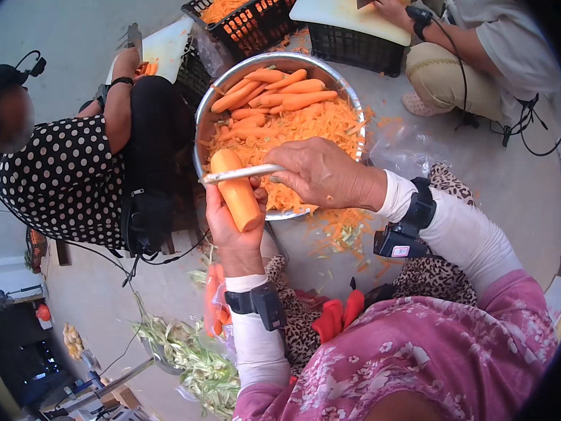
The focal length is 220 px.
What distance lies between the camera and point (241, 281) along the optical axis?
0.291m

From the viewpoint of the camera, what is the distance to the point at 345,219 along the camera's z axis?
2.280 ft

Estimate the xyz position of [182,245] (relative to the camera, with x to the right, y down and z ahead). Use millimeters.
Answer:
(-425, 154, 865)

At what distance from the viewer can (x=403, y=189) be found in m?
0.208

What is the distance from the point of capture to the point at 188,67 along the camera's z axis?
2.203 feet

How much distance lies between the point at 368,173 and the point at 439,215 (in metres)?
0.100

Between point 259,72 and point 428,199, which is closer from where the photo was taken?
point 428,199

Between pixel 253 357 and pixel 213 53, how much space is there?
3.065 ft

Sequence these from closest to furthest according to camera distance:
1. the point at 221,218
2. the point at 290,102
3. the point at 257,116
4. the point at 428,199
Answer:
the point at 428,199, the point at 221,218, the point at 290,102, the point at 257,116

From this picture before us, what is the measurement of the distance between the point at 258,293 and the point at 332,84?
0.647m

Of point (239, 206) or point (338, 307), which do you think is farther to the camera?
point (338, 307)

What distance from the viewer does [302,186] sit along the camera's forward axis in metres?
0.242

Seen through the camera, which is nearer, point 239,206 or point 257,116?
point 239,206

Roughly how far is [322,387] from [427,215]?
0.735ft

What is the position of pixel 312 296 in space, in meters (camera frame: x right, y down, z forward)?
(0.117, 0.303, 0.720)

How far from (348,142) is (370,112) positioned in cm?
23.6

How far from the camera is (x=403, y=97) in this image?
2.024 feet

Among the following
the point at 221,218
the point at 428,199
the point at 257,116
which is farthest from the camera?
the point at 257,116

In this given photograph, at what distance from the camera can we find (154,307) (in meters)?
0.953

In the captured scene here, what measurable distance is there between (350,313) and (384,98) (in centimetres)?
72.5

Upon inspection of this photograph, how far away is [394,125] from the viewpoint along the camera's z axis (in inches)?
24.72

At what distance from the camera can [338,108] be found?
58.4 centimetres

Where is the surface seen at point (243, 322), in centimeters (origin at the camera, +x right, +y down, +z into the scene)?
(-5.2, 16.7, 28.6)
